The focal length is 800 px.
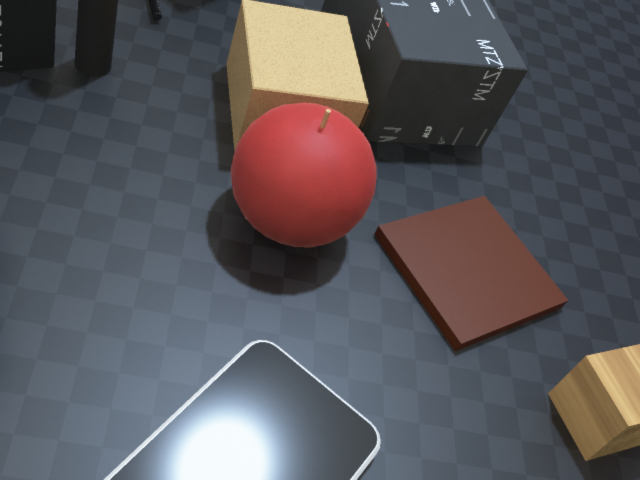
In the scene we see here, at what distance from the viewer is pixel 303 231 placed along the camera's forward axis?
14.94 inches

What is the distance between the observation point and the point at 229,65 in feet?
1.58

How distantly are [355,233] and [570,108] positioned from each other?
228 mm

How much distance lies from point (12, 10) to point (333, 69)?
0.17 metres

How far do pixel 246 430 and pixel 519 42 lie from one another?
40.1 centimetres

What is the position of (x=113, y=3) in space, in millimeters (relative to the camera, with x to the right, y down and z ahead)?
(-109, -125, 421)

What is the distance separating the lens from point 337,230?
0.39 metres

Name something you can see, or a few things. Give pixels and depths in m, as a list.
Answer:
- box (431, 68): 0.448 m

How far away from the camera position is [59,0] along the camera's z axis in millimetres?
488

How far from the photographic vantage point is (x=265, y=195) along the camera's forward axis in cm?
37.2

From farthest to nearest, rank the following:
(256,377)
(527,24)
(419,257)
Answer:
(527,24)
(419,257)
(256,377)

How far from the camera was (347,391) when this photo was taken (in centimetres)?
36.9

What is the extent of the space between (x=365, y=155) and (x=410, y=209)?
8.3 centimetres

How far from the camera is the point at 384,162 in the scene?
0.48 metres

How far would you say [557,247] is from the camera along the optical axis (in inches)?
18.59

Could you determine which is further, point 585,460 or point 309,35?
point 309,35

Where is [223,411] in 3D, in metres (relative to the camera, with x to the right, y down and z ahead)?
(-0.041, 0.072, 0.336)

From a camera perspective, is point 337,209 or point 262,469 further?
point 337,209
